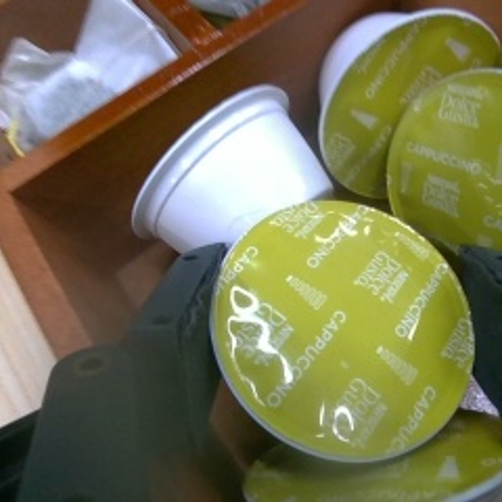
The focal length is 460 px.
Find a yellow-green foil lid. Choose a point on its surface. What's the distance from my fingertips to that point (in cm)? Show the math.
Where the fingertips would meet: pixel (338, 277), depth ≈ 11.2 cm
Yellow-green foil lid: pixel (369, 388), depth ≈ 7.2 cm
Ahead = object depth - fingertip depth = 7.2 - 11.2 = -4.0 cm
Right of the fingertips ≈ 0.2 cm
Down from the fingertips ≈ 1.5 cm
Distance = √(ahead² + right² + down²) = √((-4.0)² + 0.2² + 1.5²) = 4.3 cm
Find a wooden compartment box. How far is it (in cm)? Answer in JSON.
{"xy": [55, 195], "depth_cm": 10.7}
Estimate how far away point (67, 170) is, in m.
0.105
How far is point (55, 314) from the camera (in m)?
0.085
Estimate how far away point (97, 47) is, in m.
0.132
